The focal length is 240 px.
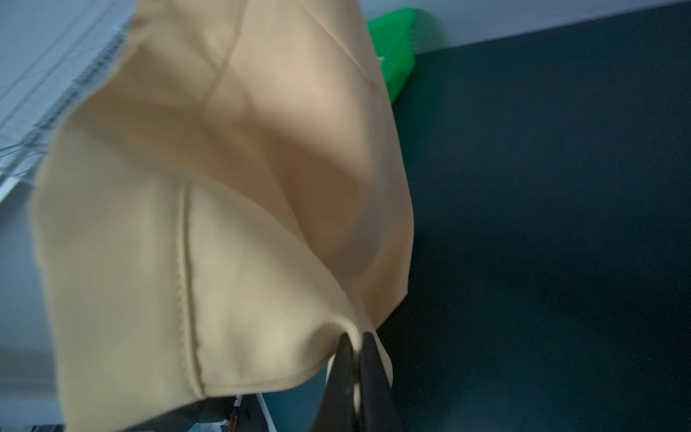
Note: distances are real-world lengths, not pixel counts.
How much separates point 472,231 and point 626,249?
138 mm

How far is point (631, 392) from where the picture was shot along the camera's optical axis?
19.1 cm

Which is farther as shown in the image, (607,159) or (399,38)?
(399,38)

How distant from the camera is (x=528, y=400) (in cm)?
22.1

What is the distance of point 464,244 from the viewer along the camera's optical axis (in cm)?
32.1

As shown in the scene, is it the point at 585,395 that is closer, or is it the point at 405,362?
the point at 585,395

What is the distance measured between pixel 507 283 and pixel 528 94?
0.929 ft

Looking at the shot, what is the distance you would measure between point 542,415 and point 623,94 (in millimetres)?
357

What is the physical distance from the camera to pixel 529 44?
0.424 m

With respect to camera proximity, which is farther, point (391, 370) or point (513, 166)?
point (513, 166)

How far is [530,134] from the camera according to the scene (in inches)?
13.50

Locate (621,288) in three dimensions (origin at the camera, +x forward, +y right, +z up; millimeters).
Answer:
(221, 245, -67)

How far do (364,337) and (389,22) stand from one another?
64.2cm

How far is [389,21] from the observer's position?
550mm

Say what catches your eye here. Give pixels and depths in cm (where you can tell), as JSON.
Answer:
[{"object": "green basket", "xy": [396, 53]}, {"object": "yellow skirt", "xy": [224, 209]}, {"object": "dark bench", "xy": [542, 224], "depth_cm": 28.2}]

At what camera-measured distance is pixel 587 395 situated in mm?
203

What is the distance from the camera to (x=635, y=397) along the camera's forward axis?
0.620 ft

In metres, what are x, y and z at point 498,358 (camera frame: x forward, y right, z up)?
(0.247, 0.147, -0.142)
